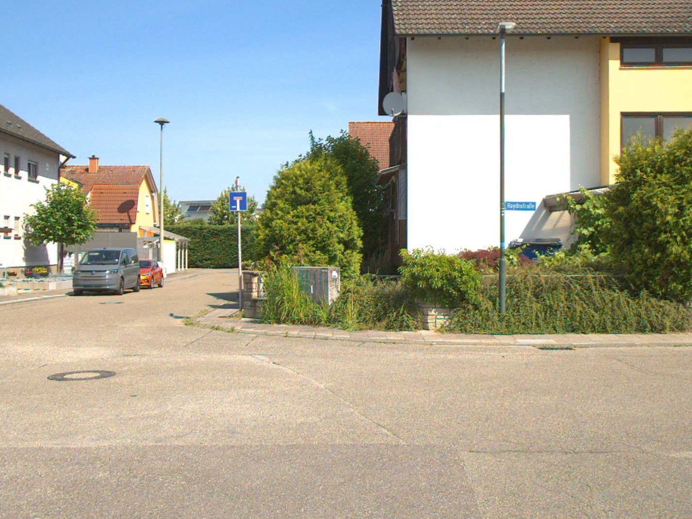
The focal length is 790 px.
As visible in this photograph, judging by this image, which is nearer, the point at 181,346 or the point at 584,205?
the point at 181,346

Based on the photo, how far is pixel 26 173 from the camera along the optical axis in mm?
38648

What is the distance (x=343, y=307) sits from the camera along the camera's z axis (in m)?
15.4

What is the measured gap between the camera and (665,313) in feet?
46.0

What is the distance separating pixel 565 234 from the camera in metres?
21.3

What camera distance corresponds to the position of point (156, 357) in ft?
36.4

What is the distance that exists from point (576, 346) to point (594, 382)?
13.1ft

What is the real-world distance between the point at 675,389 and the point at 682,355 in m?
3.03

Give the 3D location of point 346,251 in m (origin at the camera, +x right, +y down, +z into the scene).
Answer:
(0.00, -0.21, 21.91)

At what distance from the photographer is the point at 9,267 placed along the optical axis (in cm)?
3669

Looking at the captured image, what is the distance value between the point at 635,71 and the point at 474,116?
13.8ft

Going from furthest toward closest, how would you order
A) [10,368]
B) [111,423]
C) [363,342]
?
[363,342]
[10,368]
[111,423]

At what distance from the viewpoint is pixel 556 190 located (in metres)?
21.2

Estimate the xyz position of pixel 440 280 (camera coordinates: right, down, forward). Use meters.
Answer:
(1.67, 0.36, 13.95)

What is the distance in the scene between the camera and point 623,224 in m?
14.4

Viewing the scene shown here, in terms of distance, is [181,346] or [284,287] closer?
[181,346]

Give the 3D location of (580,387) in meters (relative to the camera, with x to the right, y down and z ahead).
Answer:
(2.51, 1.30, 8.52)

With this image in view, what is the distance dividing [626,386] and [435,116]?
44.7 feet

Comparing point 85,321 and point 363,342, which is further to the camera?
point 85,321

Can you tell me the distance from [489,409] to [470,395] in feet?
2.48

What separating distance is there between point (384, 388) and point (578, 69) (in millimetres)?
15258

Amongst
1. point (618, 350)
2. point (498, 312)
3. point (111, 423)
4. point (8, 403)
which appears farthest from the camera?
point (498, 312)

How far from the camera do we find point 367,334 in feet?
44.5
